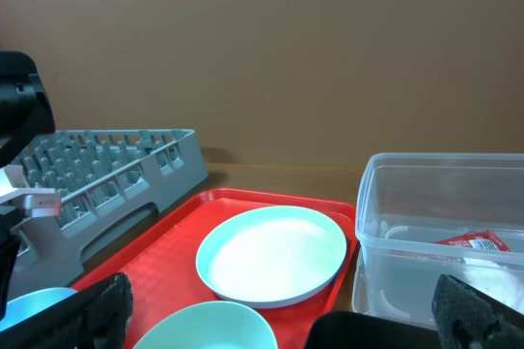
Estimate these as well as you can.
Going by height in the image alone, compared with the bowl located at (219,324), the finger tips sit higher.
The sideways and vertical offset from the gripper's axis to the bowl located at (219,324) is 6 cm left and 17 cm down.
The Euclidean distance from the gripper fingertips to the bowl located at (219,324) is 21 cm.
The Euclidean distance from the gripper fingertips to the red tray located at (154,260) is 38 cm.
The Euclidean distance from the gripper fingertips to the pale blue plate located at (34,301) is 35 cm.
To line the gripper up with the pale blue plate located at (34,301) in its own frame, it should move 25 cm left and 18 cm down.
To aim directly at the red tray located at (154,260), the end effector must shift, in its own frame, down.
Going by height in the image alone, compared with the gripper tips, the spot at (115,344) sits lower.
